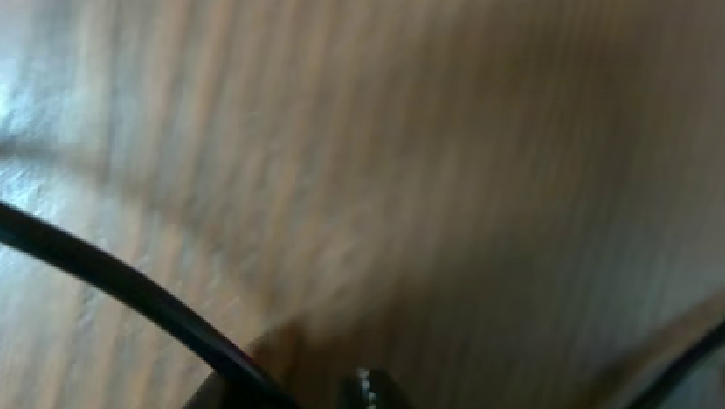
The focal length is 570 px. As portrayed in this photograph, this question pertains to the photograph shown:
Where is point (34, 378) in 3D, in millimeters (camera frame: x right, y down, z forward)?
(-59, 31, 96)

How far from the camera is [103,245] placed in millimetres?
97

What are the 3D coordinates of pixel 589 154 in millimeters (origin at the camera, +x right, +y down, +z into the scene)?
(46, -10, 122)

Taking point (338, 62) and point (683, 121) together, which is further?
point (683, 121)

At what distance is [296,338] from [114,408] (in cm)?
3.6

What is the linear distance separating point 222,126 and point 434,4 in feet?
0.151

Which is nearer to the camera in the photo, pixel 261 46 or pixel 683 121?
pixel 261 46

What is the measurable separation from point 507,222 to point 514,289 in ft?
0.046

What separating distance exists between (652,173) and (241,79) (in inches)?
3.46

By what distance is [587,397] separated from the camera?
12.8cm

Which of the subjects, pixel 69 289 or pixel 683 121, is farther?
pixel 683 121

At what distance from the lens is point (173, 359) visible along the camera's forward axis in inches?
4.04

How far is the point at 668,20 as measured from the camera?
12.3 cm

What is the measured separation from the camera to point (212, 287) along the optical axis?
0.338 ft

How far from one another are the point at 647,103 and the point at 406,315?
0.067 m

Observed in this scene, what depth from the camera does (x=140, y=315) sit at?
3.94 inches

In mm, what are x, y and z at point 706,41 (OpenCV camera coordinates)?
(71, -34, 127)

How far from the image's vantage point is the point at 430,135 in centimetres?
11.2

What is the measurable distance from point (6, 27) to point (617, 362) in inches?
5.41

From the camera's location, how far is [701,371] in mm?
136

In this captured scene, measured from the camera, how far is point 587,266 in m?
0.125
